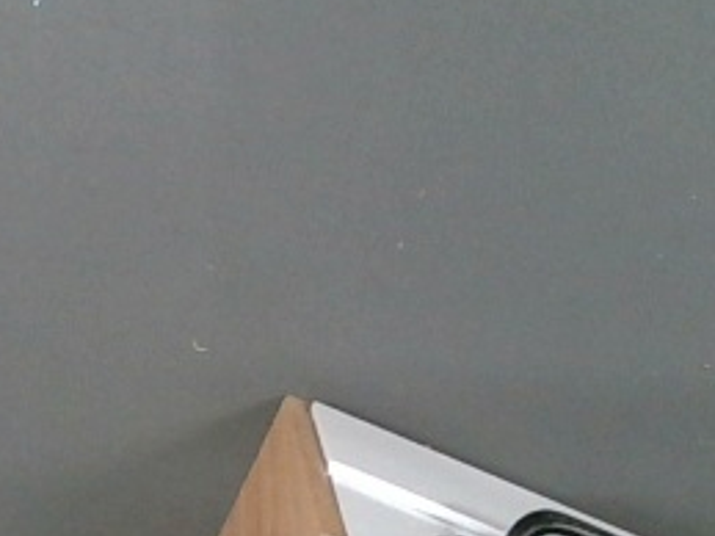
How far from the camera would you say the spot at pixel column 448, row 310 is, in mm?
610 millimetres
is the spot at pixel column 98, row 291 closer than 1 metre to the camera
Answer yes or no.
Yes
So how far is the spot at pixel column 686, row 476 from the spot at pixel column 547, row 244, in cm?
16.0 centimetres
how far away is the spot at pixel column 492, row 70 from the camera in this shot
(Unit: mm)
593 millimetres
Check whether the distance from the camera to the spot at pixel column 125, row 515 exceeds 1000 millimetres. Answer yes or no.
No
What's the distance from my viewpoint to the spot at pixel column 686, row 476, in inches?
25.3 inches
